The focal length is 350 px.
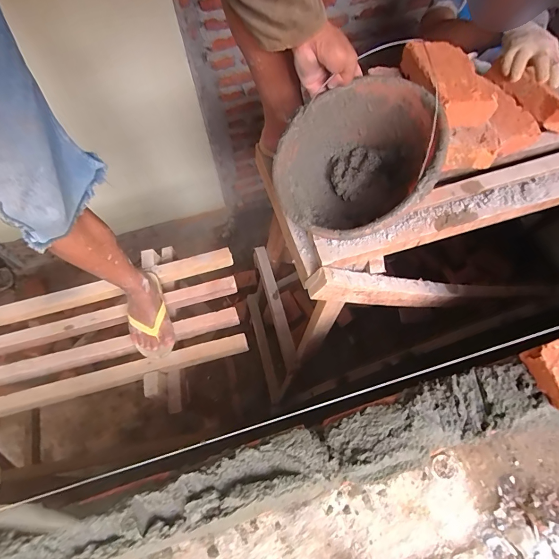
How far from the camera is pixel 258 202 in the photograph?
215.8 cm

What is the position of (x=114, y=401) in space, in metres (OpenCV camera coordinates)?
(-0.883, 0.655, 1.871)

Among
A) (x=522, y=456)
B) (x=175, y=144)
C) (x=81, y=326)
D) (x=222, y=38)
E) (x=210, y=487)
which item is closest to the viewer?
(x=210, y=487)

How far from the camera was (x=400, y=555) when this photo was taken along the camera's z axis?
5.248 feet

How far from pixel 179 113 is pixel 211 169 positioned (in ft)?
1.22

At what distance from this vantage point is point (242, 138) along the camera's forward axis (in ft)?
6.56

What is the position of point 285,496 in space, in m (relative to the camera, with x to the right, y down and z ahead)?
(0.010, 0.330, 0.530)

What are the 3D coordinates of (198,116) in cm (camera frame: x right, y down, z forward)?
(-49.7, -99.3, 212.8)

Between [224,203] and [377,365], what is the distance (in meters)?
1.38

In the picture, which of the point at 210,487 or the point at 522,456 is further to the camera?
the point at 522,456

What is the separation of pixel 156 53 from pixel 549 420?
292.2cm

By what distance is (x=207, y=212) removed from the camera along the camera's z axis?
7.466 feet

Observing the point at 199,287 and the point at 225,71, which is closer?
the point at 199,287

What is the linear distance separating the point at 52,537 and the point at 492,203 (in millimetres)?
925

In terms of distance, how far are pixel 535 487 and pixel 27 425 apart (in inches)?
92.63

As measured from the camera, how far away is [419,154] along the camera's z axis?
0.55 metres

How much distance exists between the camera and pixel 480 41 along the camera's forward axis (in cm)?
103.3

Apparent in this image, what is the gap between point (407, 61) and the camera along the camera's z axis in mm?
646

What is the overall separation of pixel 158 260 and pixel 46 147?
21.70 inches

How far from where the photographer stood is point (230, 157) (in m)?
1.85

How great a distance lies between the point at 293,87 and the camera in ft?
1.99

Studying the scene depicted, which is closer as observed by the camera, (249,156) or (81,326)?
(81,326)

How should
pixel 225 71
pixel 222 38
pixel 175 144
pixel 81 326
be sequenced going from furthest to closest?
pixel 175 144, pixel 225 71, pixel 222 38, pixel 81 326
